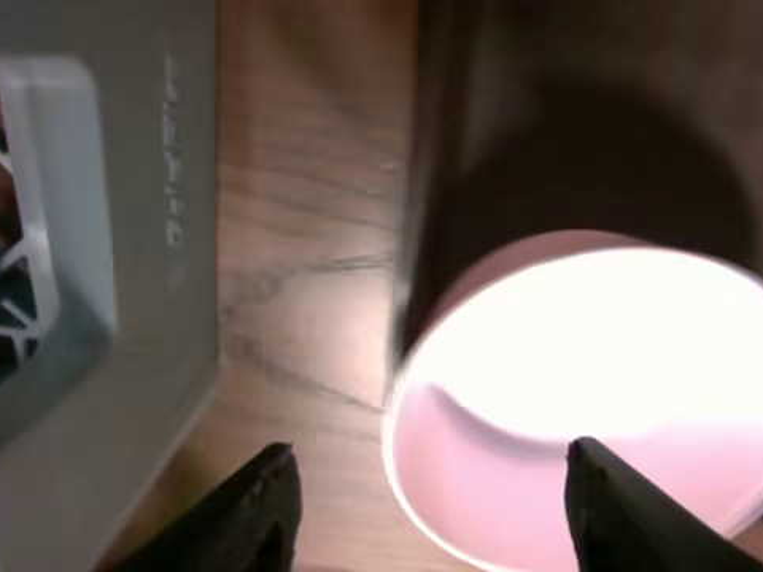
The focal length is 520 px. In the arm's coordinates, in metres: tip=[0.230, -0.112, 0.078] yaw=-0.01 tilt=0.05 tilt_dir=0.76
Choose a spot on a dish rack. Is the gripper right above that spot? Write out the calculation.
Dish rack: pixel (62, 280)
Spot straight below the gripper: (411, 346)
Error right in the image ≈ -0.073 m
Error up in the image ≈ 0.026 m
Image right, in the arm's axes = (cos(yaw), sin(yaw)) = (cos(-0.01), sin(-0.01)) = (1.000, -0.010)
Image up, in the arm's axes = (-sin(yaw), cos(yaw)) = (0.010, 1.000)
Move = error right * image right + error up * image up = -0.073 * (1.000, -0.010) + 0.026 * (0.010, 1.000) = (-0.073, 0.027) m
New position = tip + move = (0.230, -0.112) + (-0.073, 0.027) = (0.157, -0.085) m
Length of the move = sqrt((-0.073)^2 + 0.027^2) = 0.078 m
Lined up (within 0.02 m)? 0.078 >= 0.02, so no
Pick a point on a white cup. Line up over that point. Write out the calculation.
White cup: pixel (603, 336)
Spot straight below the gripper: (411, 346)
Error right in the image ≈ 0.067 m
Error up in the image ≈ -0.019 m
Image right, in the arm's axes = (cos(yaw), sin(yaw)) = (cos(-0.01), sin(-0.01)) = (1.000, -0.010)
Image up, in the arm's axes = (-sin(yaw), cos(yaw)) = (0.010, 1.000)
Move = error right * image right + error up * image up = 0.067 * (1.000, -0.010) + (-0.019) * (0.010, 1.000) = (0.067, -0.020) m
New position = tip + move = (0.230, -0.112) + (0.067, -0.020) = (0.297, -0.132) m
Length of the move = sqrt(0.067^2 + (-0.020)^2) = 0.070 m
Lined up already (within 0.02 m)? 0.070 >= 0.02, so no
